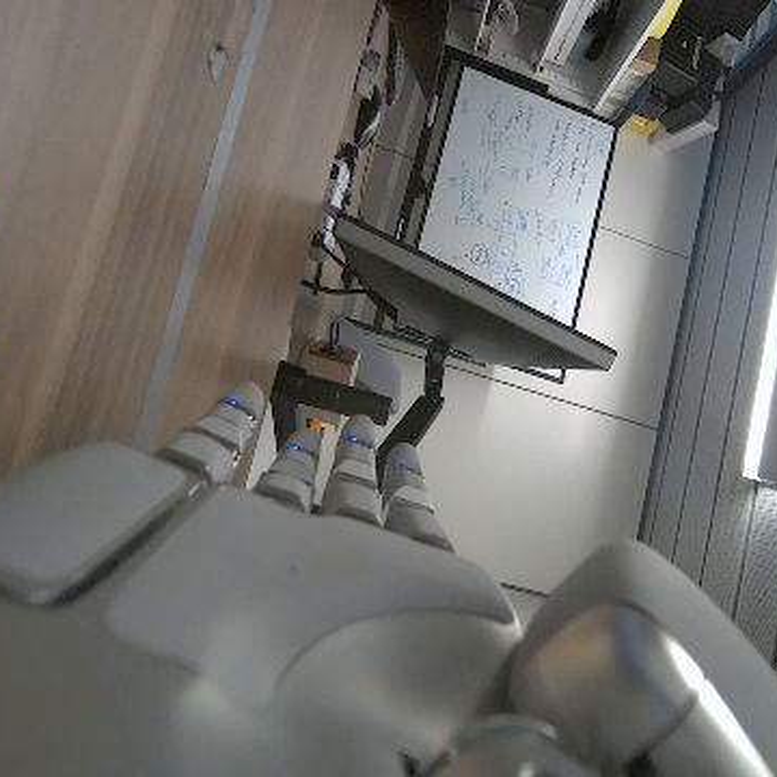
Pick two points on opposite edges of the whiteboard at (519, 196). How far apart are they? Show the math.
Actual size ≈ 70.7 cm
Edges: (436, 176), (596, 216)
Size in pixels = √((596 - 436)² + (216 - 176)²) = 165 px
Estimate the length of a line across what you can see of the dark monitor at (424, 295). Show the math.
Actual size ≈ 32.4 cm
Edges: (345, 256), (571, 368)
Size in pixels = √((571 - 345)² + (368 - 256)²) = 252 px
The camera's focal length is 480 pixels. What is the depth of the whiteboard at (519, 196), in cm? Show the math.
Distance from the camera = focal length · actual size / size in pixels = 480 · 70.7 / 165 = 205.7 cm
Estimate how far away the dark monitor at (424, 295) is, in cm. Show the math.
Distance from the camera = focal length · actual size / size in pixels = 480 · 32.4 / 252 = 61.7 cm
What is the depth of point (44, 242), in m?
0.153
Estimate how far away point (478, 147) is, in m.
1.994
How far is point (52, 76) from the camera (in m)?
0.140
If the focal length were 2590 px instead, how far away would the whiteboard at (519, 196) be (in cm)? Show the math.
Distance from the camera = focal length · actual size / size in pixels = 2590 · 70.7 / 165 = 1109.8 cm
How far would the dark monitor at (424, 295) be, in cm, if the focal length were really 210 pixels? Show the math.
Distance from the camera = focal length · actual size / size in pixels = 210 · 32.4 / 252 = 27.0 cm
